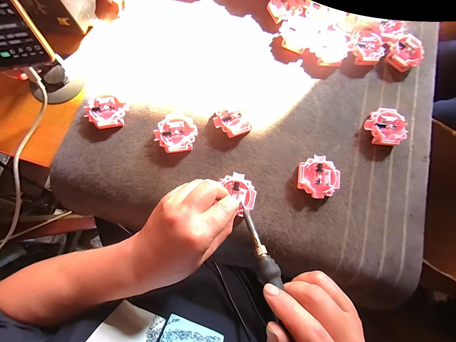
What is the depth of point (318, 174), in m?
0.248
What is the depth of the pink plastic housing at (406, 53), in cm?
29.3
